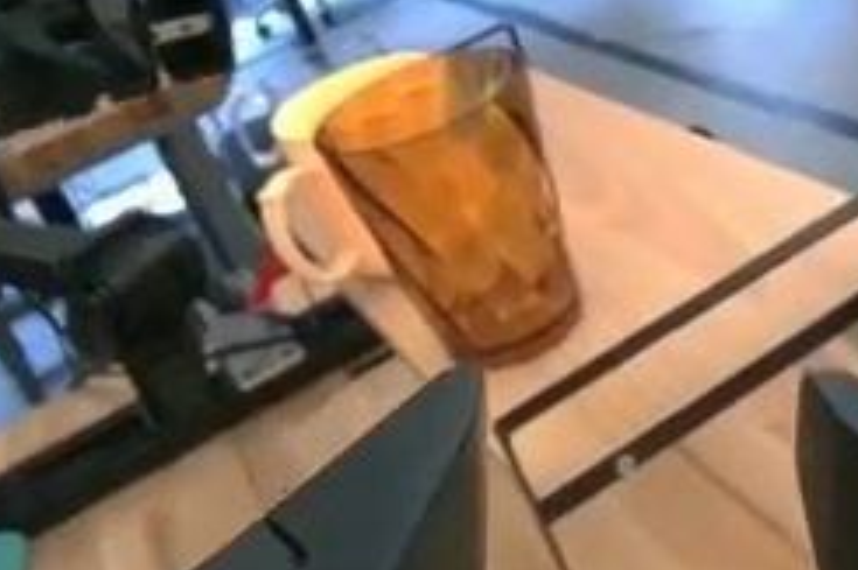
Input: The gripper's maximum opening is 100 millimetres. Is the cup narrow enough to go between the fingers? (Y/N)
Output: Y
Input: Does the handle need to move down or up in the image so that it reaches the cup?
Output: up
